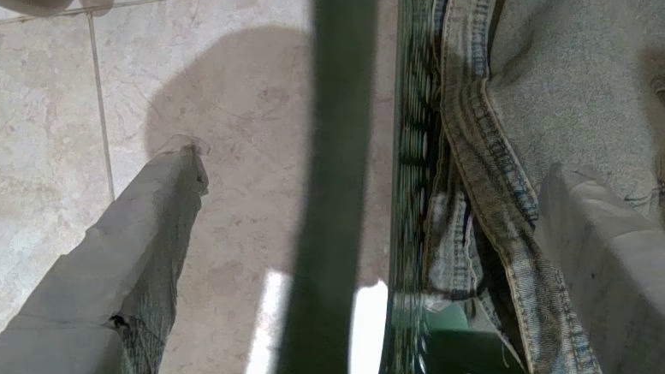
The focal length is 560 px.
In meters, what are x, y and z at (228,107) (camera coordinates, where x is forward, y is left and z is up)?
(0.443, 0.083, 0.063)

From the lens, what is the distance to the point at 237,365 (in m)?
0.454

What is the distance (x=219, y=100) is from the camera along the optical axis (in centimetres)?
44.2

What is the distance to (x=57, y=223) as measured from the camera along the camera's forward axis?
45.2 centimetres

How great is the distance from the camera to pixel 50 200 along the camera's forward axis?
45.1 centimetres

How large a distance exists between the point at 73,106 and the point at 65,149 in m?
0.035

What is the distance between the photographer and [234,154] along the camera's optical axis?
44.7 centimetres

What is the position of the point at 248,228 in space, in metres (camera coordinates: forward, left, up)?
(0.450, 0.069, -0.034)

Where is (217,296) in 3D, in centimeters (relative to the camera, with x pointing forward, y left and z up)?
(45.3, 9.5, -9.0)

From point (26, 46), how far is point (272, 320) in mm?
300

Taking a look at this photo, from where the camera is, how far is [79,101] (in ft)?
1.463

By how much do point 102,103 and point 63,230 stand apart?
11.0 cm

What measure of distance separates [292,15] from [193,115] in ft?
0.362

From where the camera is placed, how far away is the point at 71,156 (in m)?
0.448

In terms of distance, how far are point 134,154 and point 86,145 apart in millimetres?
41

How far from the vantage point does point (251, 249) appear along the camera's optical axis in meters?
0.450

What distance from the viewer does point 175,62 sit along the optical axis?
441 mm

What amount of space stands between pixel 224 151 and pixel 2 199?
191 mm
